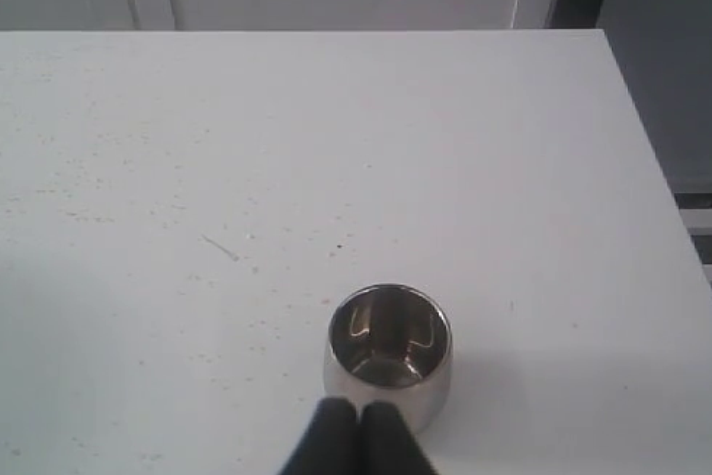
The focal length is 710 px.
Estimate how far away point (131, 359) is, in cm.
46.0
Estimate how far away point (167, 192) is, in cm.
55.2
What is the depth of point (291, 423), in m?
0.433
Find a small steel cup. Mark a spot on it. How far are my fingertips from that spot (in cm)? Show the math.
Where the fingertips would meet: at (354, 455), depth ≈ 12.0 cm
Small steel cup: at (387, 352), depth ≈ 44.3 cm
Ahead = object depth − fingertip depth = 44.3 − 12.0 = 32.3 cm
Right of the fingertips ≈ 1.9 cm
Down from the fingertips ≈ 2.2 cm
Straight-line distance = √(ahead² + right² + down²) = √(32.3² + 1.9² + 2.2²) = 32.4 cm
